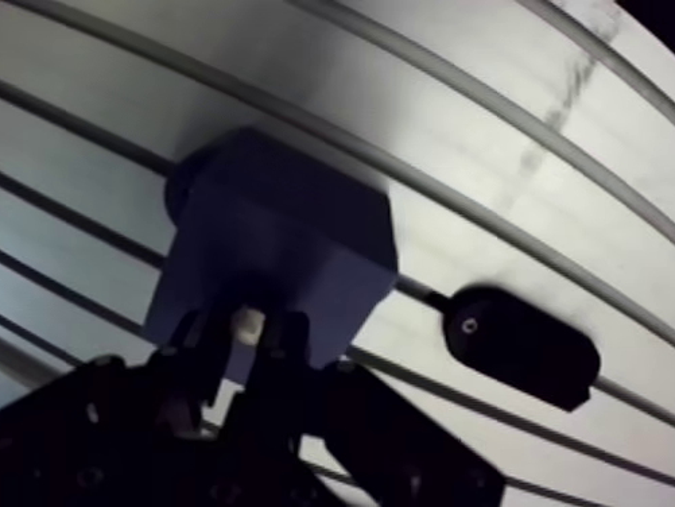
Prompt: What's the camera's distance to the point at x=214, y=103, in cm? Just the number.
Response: 22.3

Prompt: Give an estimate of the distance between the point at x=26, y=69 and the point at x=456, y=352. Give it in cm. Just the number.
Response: 26.8

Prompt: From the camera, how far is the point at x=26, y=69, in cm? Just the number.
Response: 21.5

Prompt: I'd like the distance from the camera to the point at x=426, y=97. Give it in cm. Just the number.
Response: 21.8

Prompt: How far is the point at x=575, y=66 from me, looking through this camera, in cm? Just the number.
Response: 20.6

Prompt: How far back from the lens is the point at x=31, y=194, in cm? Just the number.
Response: 25.0

